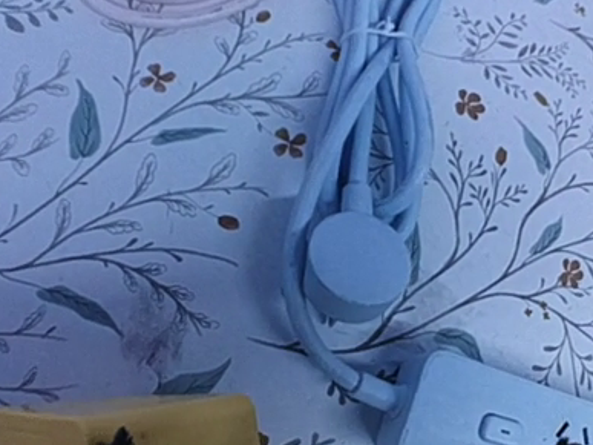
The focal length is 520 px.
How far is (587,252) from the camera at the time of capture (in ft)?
0.760

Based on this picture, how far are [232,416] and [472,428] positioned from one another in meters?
0.092

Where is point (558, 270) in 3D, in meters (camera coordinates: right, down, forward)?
(0.123, 0.023, 0.225)

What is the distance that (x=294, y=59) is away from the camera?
0.225m

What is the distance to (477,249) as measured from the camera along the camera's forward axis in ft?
0.716

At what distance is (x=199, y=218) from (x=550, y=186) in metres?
0.168

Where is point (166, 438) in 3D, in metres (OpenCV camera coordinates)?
(-0.029, 0.046, 0.105)

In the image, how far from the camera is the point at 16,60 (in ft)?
0.648

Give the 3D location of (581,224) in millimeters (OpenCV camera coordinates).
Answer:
(143, 2, 235)

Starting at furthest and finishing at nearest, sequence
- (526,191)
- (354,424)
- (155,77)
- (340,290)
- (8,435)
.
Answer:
(526,191), (155,77), (354,424), (340,290), (8,435)

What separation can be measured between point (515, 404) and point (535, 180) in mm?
114

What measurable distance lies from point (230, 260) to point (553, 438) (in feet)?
0.469

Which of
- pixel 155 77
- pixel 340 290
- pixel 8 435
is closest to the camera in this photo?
pixel 8 435

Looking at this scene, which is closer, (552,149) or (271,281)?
(271,281)

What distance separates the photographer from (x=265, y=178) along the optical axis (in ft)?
0.679

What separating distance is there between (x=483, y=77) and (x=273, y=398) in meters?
0.183

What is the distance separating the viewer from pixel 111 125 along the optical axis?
7.86 inches

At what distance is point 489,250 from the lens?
21.9cm

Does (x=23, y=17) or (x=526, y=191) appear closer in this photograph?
(x=23, y=17)

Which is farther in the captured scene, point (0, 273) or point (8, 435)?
point (0, 273)

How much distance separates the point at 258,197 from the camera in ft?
0.670

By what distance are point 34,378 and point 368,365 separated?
0.126 metres

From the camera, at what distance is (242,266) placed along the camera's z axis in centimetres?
19.6
